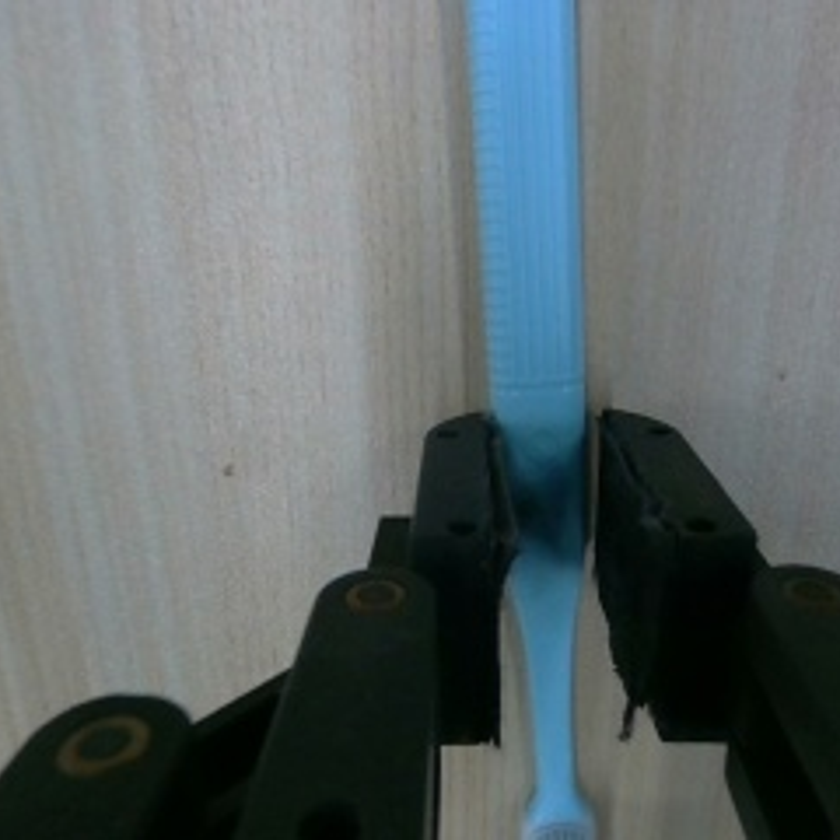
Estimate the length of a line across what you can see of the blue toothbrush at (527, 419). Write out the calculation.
Actual span: about 1.1 cm
Edge pixels: (495, 421), (586, 418)
Apparent span = sqrt((586 - 495)^2 + (421 - 418)^2) = 91 px
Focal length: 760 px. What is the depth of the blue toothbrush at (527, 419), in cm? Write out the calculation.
Distance = focal length * actual span / apparent span = 760 * 1.1 / 91 = 9.2 cm
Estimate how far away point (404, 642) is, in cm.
6.0
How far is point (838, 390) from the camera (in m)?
0.11
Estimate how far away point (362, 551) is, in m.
0.12
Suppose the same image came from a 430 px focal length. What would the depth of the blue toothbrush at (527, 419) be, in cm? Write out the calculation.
Distance = focal length * actual span / apparent span = 430 * 1.1 / 91 = 5.2 cm
